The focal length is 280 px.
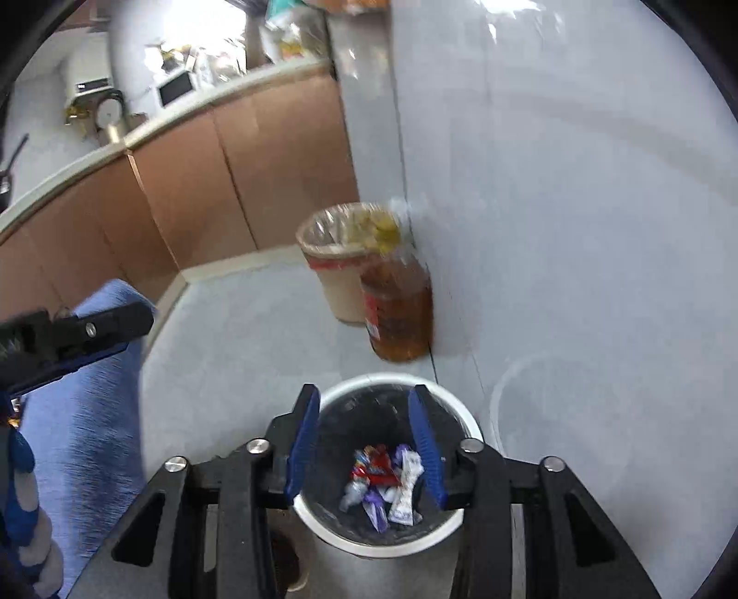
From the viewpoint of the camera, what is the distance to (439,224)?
44.1 centimetres

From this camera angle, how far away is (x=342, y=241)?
0.833 m

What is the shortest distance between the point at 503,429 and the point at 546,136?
0.266m

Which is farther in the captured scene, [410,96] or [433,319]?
[433,319]

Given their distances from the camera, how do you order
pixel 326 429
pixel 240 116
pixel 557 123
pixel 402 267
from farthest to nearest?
pixel 240 116
pixel 402 267
pixel 326 429
pixel 557 123

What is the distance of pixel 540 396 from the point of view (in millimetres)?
177

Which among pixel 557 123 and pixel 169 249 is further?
pixel 169 249

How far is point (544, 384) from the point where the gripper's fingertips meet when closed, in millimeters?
135

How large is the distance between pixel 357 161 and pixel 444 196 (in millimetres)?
459

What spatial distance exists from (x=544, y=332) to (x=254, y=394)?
0.715 metres

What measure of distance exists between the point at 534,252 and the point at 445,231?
26.2 cm

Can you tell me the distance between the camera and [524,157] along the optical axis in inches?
5.65

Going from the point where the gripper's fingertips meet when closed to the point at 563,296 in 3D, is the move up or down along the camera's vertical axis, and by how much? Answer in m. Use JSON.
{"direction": "up", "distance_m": 0.051}

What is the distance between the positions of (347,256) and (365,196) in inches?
11.12

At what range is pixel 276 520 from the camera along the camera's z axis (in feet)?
1.472

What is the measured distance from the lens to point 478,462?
0.222 ft

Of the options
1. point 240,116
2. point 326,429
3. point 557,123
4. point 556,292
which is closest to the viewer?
point 557,123

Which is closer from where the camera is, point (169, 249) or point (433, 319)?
point (433, 319)

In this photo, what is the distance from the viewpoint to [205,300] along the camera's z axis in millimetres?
1060

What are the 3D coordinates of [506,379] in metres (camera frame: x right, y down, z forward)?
(0.137, 0.057, 0.247)

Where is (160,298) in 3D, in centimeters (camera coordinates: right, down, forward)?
(-87.9, -9.6, 99.0)

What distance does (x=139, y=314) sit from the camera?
109 mm

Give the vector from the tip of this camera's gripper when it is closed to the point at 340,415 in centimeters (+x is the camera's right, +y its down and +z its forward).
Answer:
(-3.6, 10.0, 26.6)

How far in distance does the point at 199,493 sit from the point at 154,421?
2.955ft

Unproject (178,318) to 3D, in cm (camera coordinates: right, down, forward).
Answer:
(-77.9, -1.2, 100.4)

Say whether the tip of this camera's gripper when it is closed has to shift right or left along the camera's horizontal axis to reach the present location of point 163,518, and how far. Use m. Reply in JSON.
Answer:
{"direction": "left", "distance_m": 0.048}

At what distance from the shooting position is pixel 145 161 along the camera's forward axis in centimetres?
74.0
